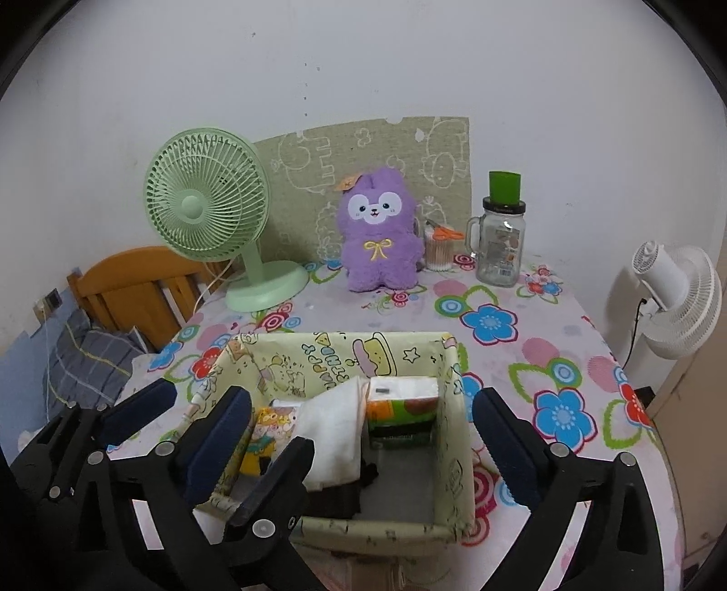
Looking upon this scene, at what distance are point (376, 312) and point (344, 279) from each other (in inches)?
5.00

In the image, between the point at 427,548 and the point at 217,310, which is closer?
the point at 427,548

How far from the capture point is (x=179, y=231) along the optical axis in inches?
13.65

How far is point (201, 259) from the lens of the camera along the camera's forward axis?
1.322 feet

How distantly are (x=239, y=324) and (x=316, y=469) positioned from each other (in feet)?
1.11

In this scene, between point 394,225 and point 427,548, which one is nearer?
point 427,548

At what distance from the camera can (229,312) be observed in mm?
480

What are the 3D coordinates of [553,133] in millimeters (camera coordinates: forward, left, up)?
(372, -382, 355)

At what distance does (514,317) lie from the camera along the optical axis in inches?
14.21

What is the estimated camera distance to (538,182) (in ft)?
1.45

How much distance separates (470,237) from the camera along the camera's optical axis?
471 millimetres

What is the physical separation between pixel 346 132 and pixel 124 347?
3.070ft

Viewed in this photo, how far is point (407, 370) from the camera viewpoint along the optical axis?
22.9 centimetres

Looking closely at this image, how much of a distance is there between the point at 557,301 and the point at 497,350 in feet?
0.57

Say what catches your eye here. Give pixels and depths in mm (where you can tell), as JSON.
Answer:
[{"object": "green fan", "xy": [209, 218], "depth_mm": 337}, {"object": "counter", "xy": [564, 359], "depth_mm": 279}, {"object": "glass jar", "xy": [500, 246]}, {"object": "white cloth", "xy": [336, 423], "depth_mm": 185}, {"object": "paper-lined box", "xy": [448, 437], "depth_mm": 154}, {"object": "purple plush toy", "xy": [380, 239], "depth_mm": 435}]

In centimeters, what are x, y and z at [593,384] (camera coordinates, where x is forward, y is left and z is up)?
(23.7, -27.4, -8.6)

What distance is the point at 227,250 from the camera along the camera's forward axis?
15.57 inches

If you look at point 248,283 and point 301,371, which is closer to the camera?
point 301,371
